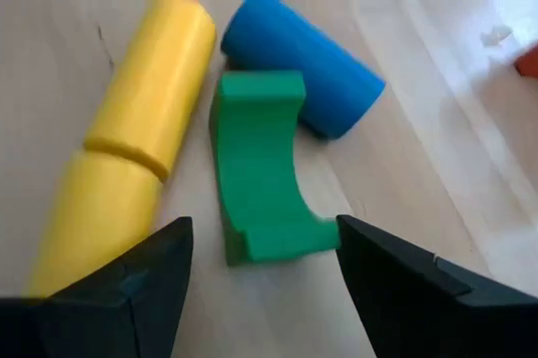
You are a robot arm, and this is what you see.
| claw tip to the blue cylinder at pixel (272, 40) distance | 70 millimeters |
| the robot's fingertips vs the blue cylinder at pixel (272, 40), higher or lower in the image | lower |
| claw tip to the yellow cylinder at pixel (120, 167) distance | 50 millimeters |
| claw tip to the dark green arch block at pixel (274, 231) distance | 16 millimeters |
